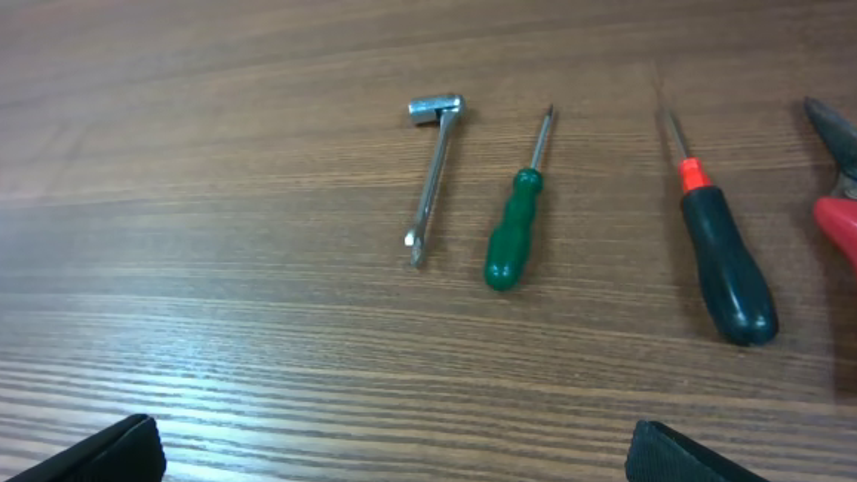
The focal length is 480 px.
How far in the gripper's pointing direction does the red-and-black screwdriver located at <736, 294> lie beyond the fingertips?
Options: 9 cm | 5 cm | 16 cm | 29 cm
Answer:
9 cm
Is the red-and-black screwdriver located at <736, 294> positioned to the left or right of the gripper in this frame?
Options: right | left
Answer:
right
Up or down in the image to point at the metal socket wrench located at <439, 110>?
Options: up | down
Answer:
up
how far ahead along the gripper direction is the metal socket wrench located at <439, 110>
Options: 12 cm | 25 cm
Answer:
25 cm
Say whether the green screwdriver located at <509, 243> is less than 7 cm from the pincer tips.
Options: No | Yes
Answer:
No
